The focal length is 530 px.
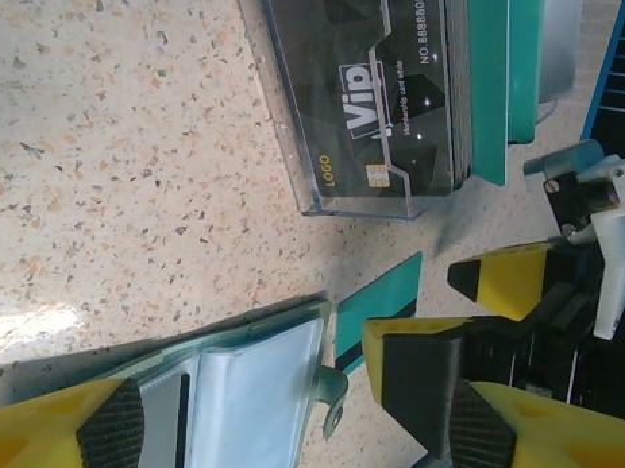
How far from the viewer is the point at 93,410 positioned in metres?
0.074

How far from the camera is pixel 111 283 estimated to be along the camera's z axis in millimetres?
169

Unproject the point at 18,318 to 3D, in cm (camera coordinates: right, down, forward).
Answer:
(-8.5, 2.5, 14.9)

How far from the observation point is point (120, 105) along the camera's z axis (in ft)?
0.499

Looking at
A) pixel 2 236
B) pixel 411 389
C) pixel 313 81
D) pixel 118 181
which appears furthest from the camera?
pixel 411 389

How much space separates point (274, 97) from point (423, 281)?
199 mm

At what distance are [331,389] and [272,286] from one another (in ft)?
0.255

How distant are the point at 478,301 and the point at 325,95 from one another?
19.9 centimetres

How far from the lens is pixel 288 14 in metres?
0.170

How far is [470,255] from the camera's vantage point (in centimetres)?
40.4

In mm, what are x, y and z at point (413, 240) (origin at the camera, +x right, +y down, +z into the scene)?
(62, 4, 326)

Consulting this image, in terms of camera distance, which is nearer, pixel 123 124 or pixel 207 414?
pixel 123 124

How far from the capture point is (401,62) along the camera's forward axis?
0.563 feet

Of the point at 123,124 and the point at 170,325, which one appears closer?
the point at 123,124

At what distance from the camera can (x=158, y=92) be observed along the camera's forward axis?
16.0cm

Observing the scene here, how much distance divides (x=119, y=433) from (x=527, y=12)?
191mm

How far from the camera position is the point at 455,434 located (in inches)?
3.67

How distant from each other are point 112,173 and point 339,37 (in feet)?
0.278

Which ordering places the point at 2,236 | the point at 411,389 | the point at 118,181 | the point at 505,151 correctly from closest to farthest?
the point at 2,236 → the point at 118,181 → the point at 505,151 → the point at 411,389

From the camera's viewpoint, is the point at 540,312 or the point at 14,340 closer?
the point at 14,340

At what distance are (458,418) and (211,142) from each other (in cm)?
12.6

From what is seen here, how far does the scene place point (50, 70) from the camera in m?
0.134

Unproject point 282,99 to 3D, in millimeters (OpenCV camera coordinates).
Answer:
(-11, -50, 194)
